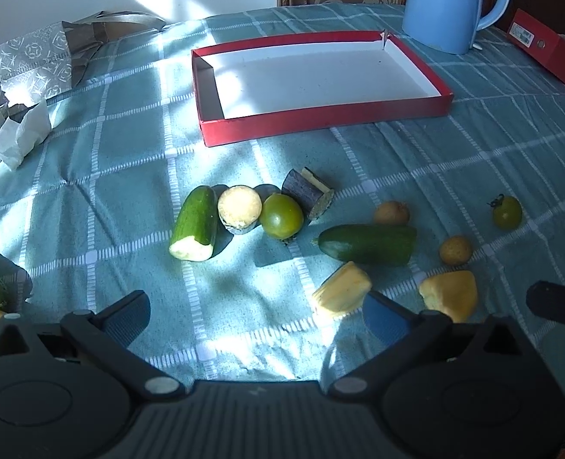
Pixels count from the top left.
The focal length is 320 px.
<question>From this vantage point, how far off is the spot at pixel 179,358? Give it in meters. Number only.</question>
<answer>0.214</answer>
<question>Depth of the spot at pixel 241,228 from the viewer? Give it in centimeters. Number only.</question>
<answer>25.1</answer>
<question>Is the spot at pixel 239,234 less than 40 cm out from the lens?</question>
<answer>Yes</answer>
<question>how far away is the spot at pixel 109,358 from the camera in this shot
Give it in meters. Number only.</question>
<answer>0.066</answer>
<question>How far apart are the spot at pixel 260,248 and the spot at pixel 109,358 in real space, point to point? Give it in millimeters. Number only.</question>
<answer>202</answer>
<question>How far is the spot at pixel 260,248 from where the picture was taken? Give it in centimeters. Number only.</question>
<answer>26.6</answer>
